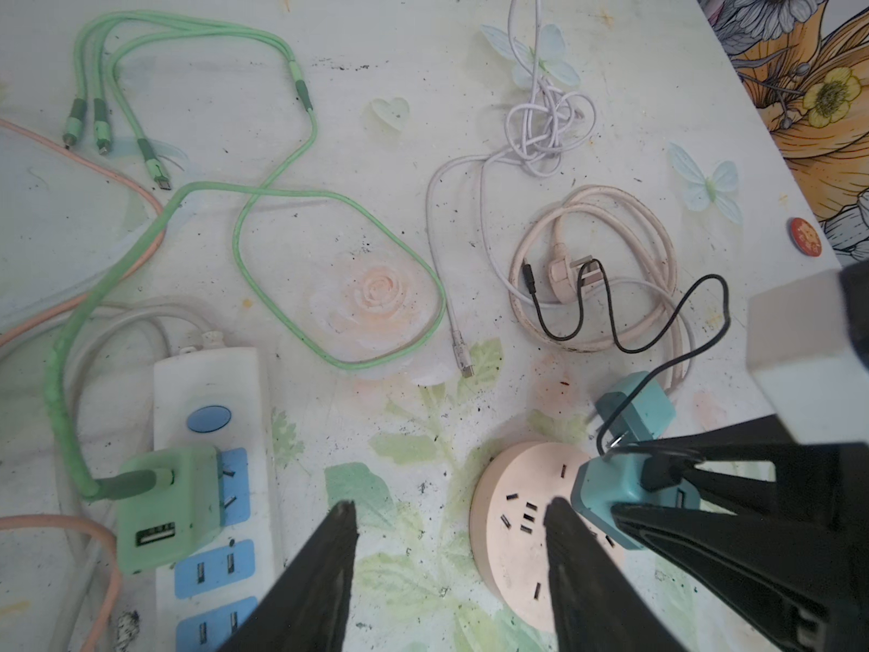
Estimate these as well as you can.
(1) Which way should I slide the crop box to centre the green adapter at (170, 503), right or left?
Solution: left
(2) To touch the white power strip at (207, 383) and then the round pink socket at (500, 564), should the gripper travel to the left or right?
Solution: right
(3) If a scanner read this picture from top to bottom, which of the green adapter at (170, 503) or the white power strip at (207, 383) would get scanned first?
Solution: the white power strip
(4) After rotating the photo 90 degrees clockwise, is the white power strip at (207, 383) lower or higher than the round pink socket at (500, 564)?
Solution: higher
